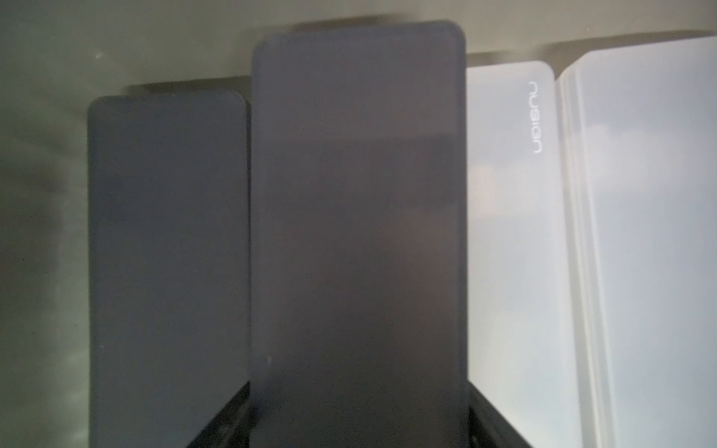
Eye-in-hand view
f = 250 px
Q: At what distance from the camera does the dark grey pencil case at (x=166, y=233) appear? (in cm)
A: 10.2 centimetres
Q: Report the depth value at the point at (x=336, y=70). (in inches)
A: 3.1 inches
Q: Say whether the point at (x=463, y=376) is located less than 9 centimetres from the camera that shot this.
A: yes
